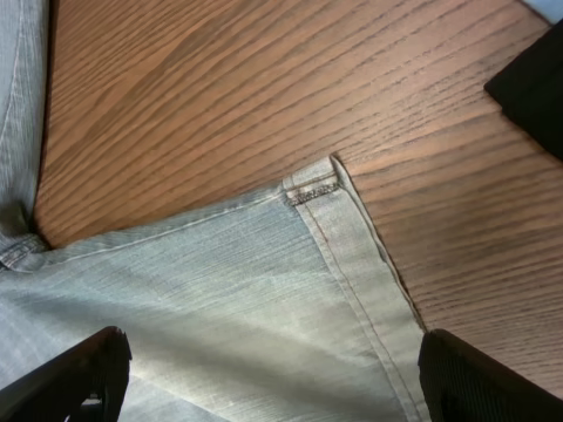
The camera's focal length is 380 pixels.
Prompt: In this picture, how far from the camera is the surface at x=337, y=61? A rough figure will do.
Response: Roughly 0.22m.

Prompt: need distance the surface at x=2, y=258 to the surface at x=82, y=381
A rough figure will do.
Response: Roughly 0.37m.

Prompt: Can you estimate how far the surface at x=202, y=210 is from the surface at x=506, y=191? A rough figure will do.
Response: Roughly 0.19m.

